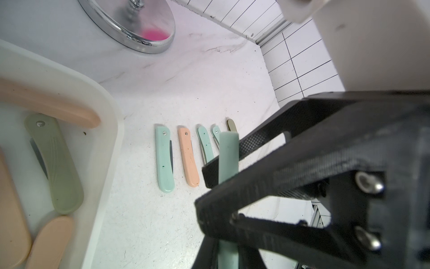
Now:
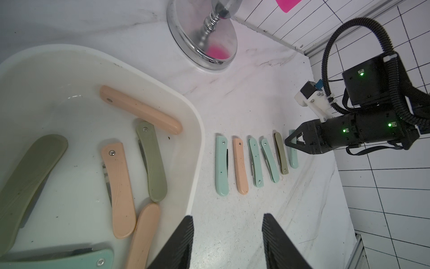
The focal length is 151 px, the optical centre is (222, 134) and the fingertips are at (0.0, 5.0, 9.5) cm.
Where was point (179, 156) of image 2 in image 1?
[98, 155]
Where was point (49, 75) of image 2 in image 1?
out of view
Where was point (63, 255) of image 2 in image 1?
out of view
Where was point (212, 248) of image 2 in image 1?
[158, 252]
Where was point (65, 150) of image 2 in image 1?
out of view
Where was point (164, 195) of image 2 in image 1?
[80, 203]
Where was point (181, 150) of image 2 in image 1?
[101, 147]
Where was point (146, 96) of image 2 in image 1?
[30, 78]
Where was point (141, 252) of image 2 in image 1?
out of view
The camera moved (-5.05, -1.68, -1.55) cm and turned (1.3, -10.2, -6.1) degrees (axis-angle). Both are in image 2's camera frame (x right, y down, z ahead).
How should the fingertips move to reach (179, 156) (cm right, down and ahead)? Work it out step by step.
In image 1: (98, 155)
Lens distortion: small
Corrected for the turn = (98, 155) rotated by (-1.3, 10.2, 6.1) degrees = (136, 145)
Disparity in x = 136 − 179 = -43 px
Pixels from centre = 136 − 222 = -86 px
Depth = (focal length × move right − pixels from centre × move ahead) ÷ disparity = (151 × (-5.05) − (-86) × (-1.55)) ÷ (-43) = (-762.55 − 133.3) ÷ (-43) = -895.85 ÷ (-43) = 20.8 cm
Right of the camera ≈ -5.9 cm
Down from the camera ≈ 2.8 cm
From the fingertips = (right, down, depth) − fingertips = (-5.9, 2.8, 20.8) − (0.0, 5.0, 9.5) = (-5.9, -2.2, 11.3) cm
Would closing now pinch that exact spot? no
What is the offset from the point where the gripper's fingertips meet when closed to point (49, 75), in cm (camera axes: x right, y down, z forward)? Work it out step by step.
In image 1: out of view, so can't triangulate
Depth by eye ≈ 13.0 cm
Right of the camera ≈ -14.9 cm
Down from the camera ≈ -4.8 cm
From the fingertips = (right, down, depth) − fingertips = (-14.9, -4.8, 13.0) − (0.0, 5.0, 9.5) = (-14.9, -9.8, 3.5) cm
Would closing now pinch that exact spot? no
